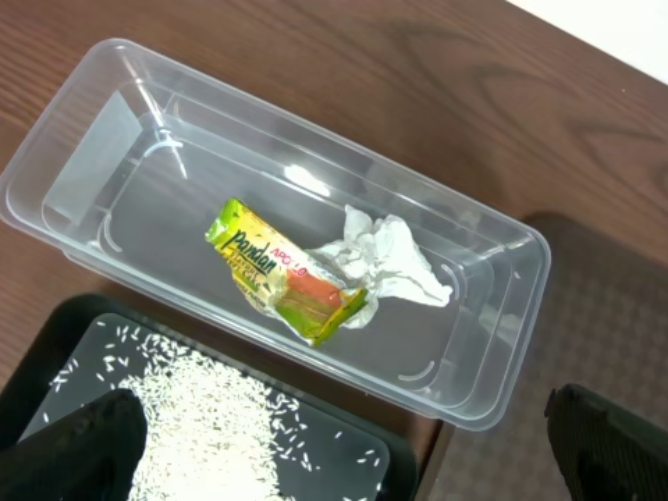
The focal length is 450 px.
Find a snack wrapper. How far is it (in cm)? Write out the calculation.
Location: (291, 290)
Edge pixels: (255, 308), (298, 248)
Apparent span = √((298 - 255)² + (308 - 248)²) = 74 px
Physical span ≈ 5.5 cm
Distance from the camera = focal length · physical span / apparent span = 450 · 5.5 / 74 = 33.4 cm
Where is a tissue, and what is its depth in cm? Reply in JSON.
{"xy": [375, 258], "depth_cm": 33.9}
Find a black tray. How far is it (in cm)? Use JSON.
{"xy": [28, 398], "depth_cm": 30.7}
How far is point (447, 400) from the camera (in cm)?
32.5
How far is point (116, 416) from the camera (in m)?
0.085
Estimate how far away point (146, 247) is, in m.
0.357
